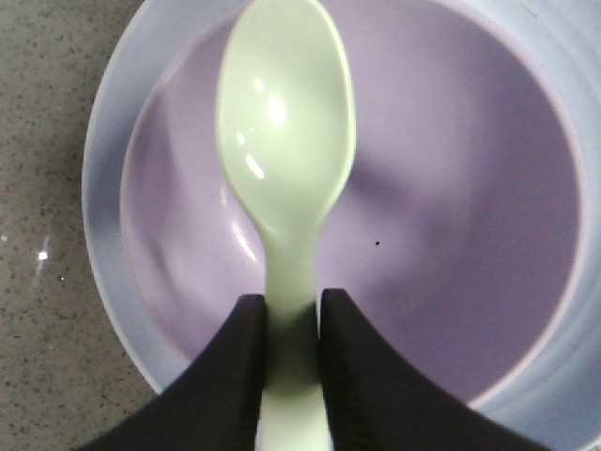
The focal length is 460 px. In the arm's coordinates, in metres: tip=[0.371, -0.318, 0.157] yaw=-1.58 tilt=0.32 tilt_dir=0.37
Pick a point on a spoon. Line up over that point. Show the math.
Spoon: pixel (286, 132)
Going straight down, the gripper lands at: (291, 323)
Error right in the picture ≈ 0.000 m
Error up in the picture ≈ 0.048 m
Picture right, in the arm's axes = (cos(yaw), sin(yaw)) = (cos(-1.58), sin(-1.58)) = (-0.009, -1.000)
Picture up, in the arm's axes = (-sin(yaw), cos(yaw)) = (1.000, -0.009)
Move = error right × picture right + error up × picture up = 0.000 × (-0.009, -1.000) + 0.048 × (1.000, -0.009) = (0.048, 0.000) m
Goal = tip + move = (0.371, -0.318) + (0.048, 0.000) = (0.419, -0.318) m
Length of the move = √(0.048² + 0.000²) = 0.048 m
Lined up before moving (within 0.02 m)? 0.048 ≥ 0.02, so no
